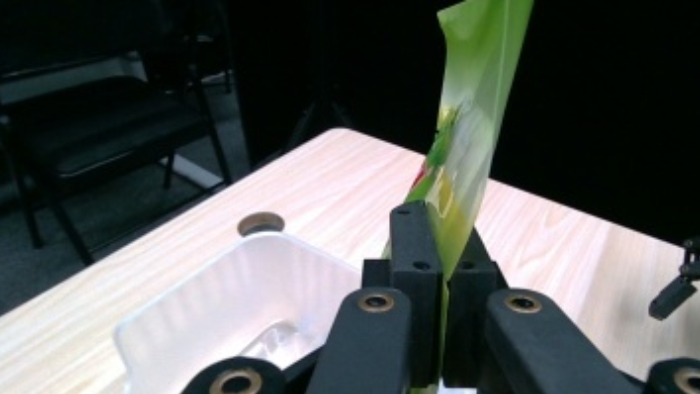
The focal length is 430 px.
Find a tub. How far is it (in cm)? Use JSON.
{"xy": [222, 297], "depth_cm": 31.1}
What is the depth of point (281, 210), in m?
0.494
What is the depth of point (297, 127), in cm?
158.3
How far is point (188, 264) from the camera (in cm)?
41.7
